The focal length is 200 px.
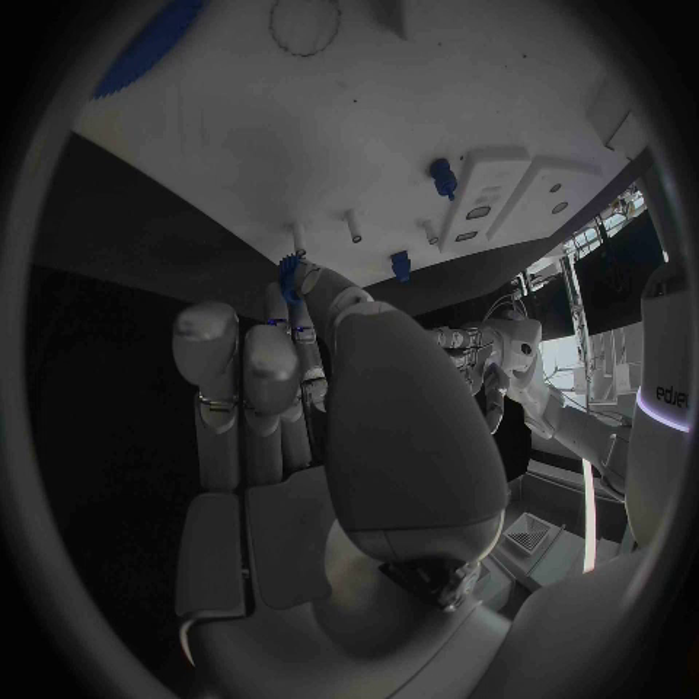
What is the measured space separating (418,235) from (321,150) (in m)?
0.128

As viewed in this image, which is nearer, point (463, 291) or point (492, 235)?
point (492, 235)

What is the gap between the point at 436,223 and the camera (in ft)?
0.520

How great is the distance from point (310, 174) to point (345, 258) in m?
0.098

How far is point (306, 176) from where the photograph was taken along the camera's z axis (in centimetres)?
9.1

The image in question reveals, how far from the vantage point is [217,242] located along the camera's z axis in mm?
117

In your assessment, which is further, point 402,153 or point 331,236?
point 331,236

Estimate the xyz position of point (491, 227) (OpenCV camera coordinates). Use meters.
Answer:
(0.161, -0.105, 0.164)

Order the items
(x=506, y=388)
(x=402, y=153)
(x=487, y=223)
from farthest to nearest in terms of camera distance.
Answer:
(x=506, y=388)
(x=487, y=223)
(x=402, y=153)

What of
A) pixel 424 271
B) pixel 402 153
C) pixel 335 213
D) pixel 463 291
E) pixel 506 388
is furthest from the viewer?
pixel 463 291

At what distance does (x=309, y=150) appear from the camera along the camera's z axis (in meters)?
0.077

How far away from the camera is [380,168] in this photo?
9.6cm

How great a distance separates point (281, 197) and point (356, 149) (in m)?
0.048

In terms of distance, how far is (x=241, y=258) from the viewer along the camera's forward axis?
0.146 metres

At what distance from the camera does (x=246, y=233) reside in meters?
0.114

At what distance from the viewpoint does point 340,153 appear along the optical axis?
8.3cm

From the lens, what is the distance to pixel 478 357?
0.225 m

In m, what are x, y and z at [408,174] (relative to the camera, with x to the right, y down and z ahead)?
(0.041, -0.089, 0.103)

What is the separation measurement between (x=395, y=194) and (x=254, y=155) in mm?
93

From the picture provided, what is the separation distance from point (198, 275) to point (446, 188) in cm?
20.0

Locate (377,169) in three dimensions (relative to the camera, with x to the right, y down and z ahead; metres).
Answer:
(0.019, -0.084, 0.097)

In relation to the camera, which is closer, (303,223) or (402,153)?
(402,153)
